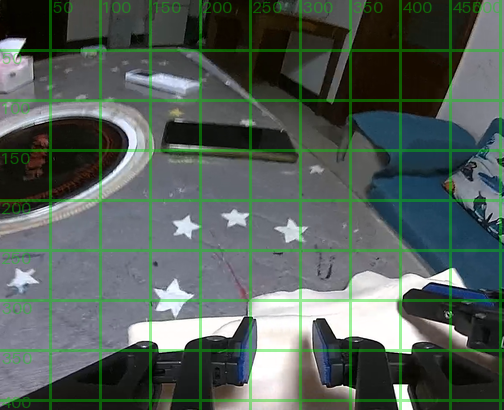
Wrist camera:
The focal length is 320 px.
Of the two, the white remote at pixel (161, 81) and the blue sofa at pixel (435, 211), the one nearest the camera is the white remote.
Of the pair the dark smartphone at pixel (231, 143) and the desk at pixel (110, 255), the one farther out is the dark smartphone.
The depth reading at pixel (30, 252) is 21.7 centimeters.
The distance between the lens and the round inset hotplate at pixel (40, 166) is 31.9 centimeters.
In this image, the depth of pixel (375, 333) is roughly 17.6 centimeters.
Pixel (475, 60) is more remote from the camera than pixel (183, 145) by 94.8 centimeters.
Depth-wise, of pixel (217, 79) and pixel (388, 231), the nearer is pixel (388, 231).
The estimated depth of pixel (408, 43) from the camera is 179.9 centimeters.
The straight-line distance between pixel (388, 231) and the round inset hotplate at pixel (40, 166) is 39.8 centimeters.
